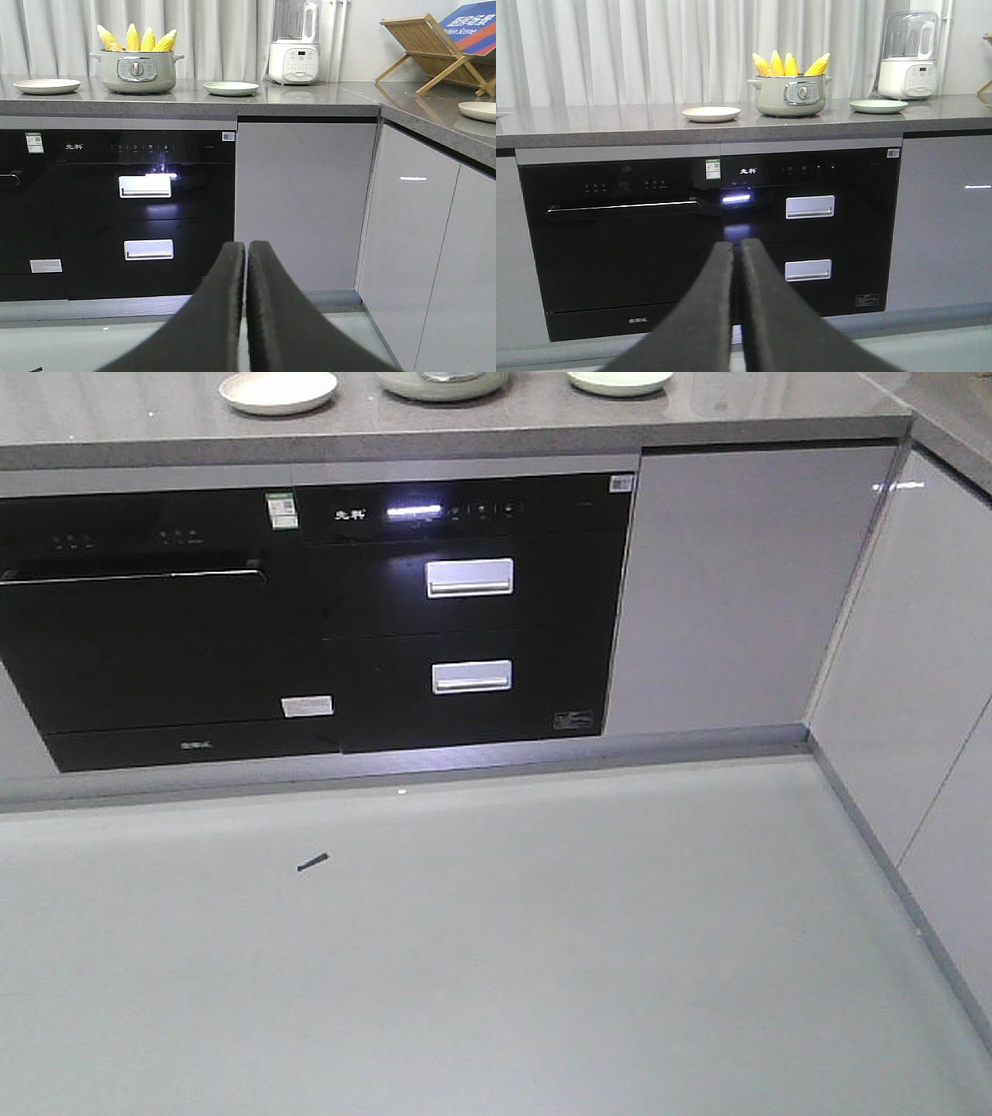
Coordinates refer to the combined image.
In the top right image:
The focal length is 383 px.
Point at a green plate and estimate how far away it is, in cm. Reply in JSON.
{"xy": [878, 106], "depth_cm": 140.8}
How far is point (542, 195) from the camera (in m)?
1.118
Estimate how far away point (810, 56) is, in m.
1.739
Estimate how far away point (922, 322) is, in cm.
145.9
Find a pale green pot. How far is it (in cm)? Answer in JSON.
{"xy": [790, 96], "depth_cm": 122.0}
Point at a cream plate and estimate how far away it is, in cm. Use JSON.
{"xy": [710, 113], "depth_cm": 130.2}
